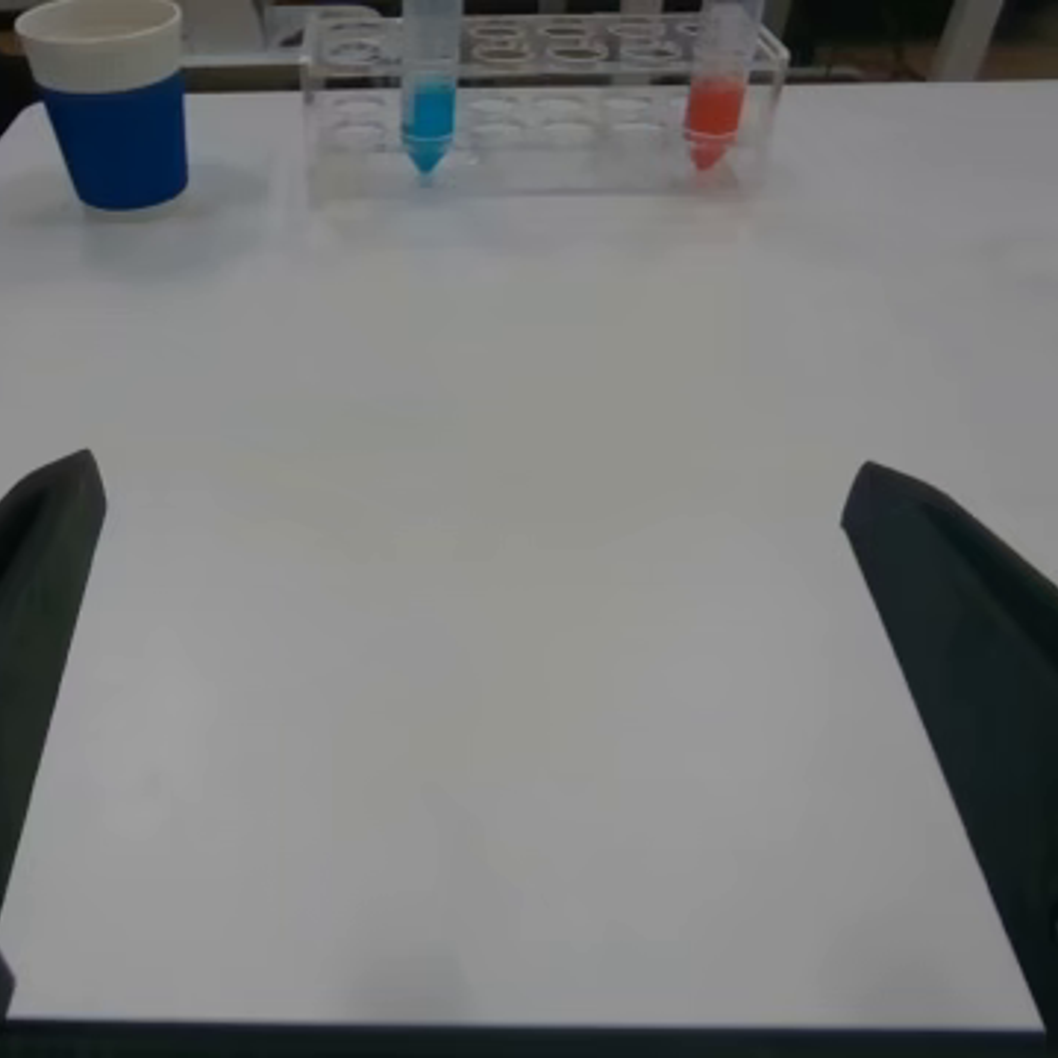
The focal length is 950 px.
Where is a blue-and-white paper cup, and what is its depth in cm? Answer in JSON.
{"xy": [98, 42], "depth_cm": 42.2}
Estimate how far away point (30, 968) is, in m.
0.22
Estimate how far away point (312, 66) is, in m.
0.47
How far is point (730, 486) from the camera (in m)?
0.34
